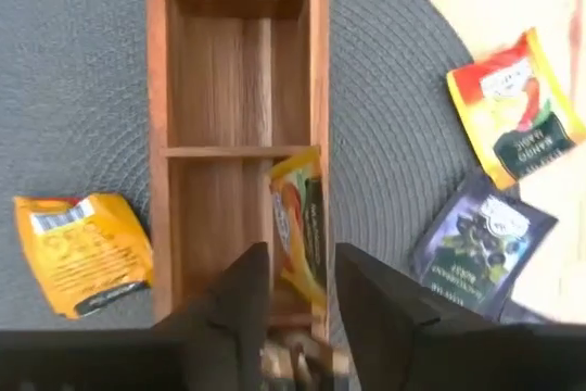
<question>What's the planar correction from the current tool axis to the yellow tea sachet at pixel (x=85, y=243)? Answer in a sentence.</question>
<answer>The gripper should go 0.108 meters to the left and 0.031 meters down.</answer>
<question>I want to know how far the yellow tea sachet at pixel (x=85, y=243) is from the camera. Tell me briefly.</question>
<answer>Close to 0.183 meters.</answer>
